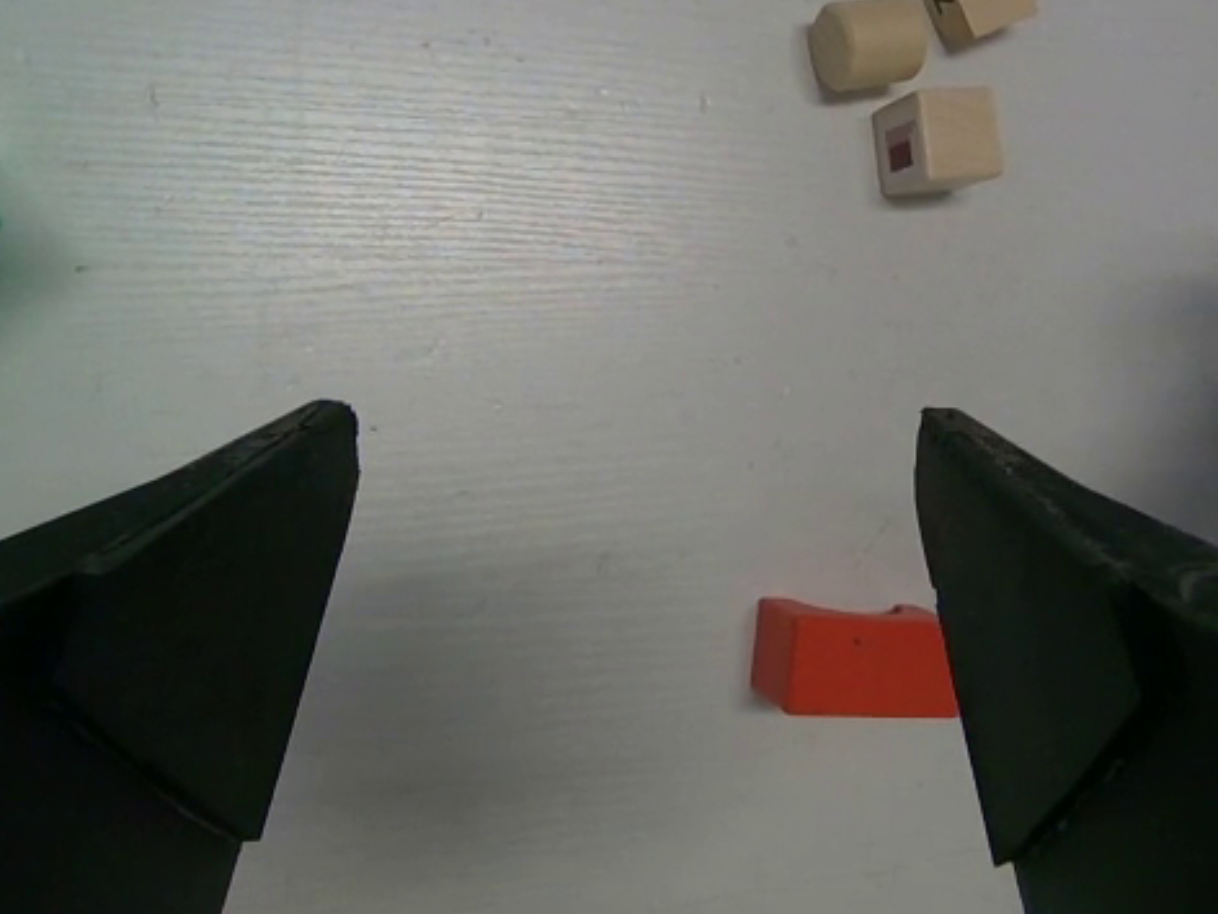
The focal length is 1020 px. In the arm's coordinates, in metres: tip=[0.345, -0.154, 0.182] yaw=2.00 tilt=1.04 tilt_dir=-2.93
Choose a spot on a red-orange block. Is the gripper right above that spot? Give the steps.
Red-orange block: at (837, 664)
Spot straight below the gripper: (469, 430)
Gap right in the picture ≈ 0.107 m
Gap up in the picture ≈ -0.071 m
Picture right, in the arm's axes = (cos(yaw), sin(yaw)) = (cos(2.00), sin(2.00)) = (-0.416, 0.909)
Picture up, in the arm's axes = (-sin(yaw), cos(yaw)) = (-0.909, -0.416)
Move = gap right · picture right + gap up · picture up = 0.107 · (-0.416, 0.909) + (-0.071) · (-0.909, -0.416) = (0.020, 0.127) m
Goal = tip + move = (0.345, -0.154) + (0.020, 0.127) = (0.365, -0.027) m
Distance to move = √(0.020² + 0.127²) = 0.129 m
Lined up (within 0.02 m)? 0.129 ≥ 0.02, so no
